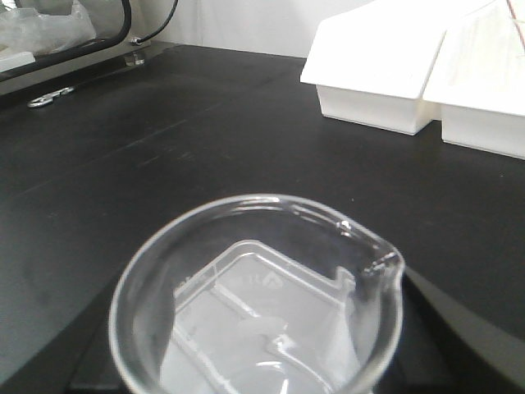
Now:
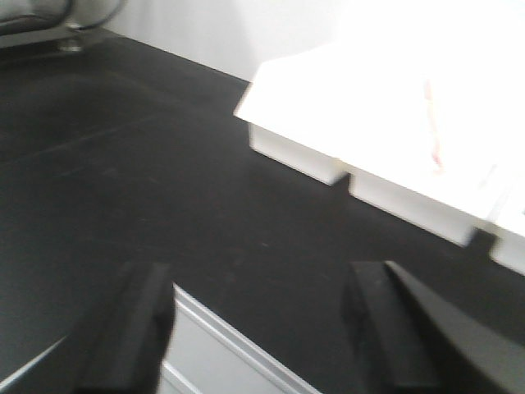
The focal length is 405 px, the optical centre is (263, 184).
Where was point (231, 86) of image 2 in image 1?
[290, 65]
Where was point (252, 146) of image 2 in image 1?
[323, 113]
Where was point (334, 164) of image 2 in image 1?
[416, 108]
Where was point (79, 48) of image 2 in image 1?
[142, 61]
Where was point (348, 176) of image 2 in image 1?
[434, 121]
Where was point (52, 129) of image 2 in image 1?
[128, 129]
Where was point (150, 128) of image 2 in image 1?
[217, 114]
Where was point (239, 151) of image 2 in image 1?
[309, 120]
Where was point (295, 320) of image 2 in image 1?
hidden
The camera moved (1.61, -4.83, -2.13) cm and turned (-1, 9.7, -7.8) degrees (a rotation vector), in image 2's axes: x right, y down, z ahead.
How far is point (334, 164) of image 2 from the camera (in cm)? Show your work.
Same point in image 1: (416, 108)
Lens distortion: small
Without the rotation = (416, 108) rotated by (1, -9.7, 7.8) degrees = (351, 121)
Disparity in y = 121 - 164 = -43 px
Pixels from centre = 121 - 184 = -63 px
Depth = (focal length * move down - pixels from centre * move ahead) / disparity = (405 * (-4.83) - (-63) * (-2.13)) / (-43) = (-1956.15 - 134.19) / (-43) = -2090.34 / (-43) = 48.6 cm
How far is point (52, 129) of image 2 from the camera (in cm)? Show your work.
Same point in image 1: (128, 129)
Lens distortion: small
Without the rotation = (128, 129) rotated by (1, -9.7, 7.8) degrees = (56, 93)
Disparity in y = 93 - 129 = -36 px
Pixels from centre = 93 - 184 = -91 px
Depth = (focal length * move down - pixels from centre * move ahead) / disparity = (405 * (-4.83) - (-91) * (-2.13)) / (-36) = (-1956.15 - 193.83) / (-36) = -2149.98 / (-36) = 59.7 cm
